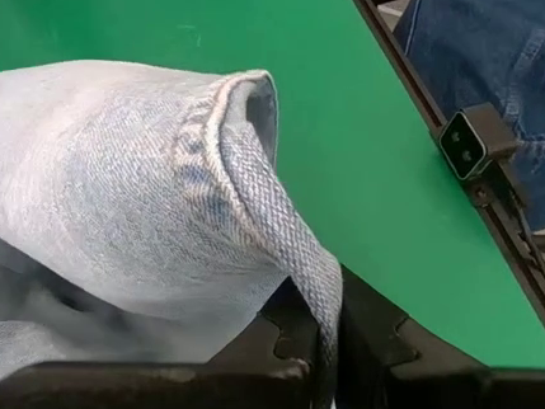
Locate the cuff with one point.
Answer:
(243,106)

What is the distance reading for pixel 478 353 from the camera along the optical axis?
0.29m

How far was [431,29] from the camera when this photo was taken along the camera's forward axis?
430mm

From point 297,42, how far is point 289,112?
93mm

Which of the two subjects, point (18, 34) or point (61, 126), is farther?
point (18, 34)

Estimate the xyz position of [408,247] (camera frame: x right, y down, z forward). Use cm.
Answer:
(10.7, 3.4, 32.5)

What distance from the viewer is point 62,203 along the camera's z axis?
10.4cm

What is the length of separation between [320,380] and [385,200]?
283 millimetres

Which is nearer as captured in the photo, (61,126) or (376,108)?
(61,126)

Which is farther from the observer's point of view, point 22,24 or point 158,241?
point 22,24

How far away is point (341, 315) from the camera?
0.262ft

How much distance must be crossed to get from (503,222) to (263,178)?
0.31 m

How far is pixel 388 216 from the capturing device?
0.34 meters

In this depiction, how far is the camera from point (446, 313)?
300 millimetres

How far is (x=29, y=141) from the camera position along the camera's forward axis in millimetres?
116

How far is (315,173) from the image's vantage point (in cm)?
36.0

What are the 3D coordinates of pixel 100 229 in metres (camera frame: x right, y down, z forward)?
(-0.041, 0.006, 0.099)

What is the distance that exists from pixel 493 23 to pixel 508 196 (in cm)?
21.2
